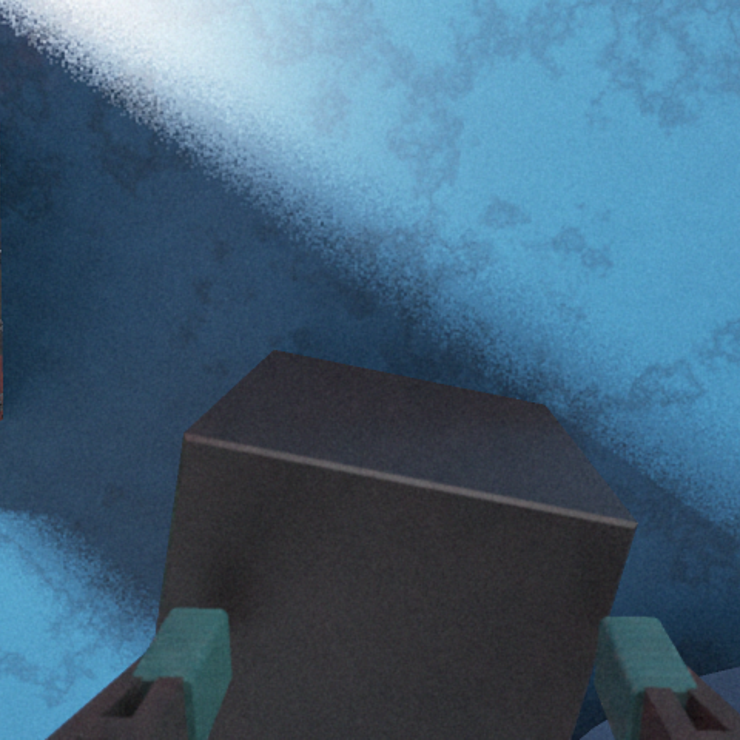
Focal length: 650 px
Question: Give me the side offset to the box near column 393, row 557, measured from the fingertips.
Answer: Left 0.3 centimetres

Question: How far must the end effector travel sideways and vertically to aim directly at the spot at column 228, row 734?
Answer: Left 3.3 centimetres / down 2.4 centimetres

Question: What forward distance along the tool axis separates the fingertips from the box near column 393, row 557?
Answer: Approximately 0.8 centimetres

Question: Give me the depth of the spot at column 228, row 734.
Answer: Approximately 11.7 centimetres

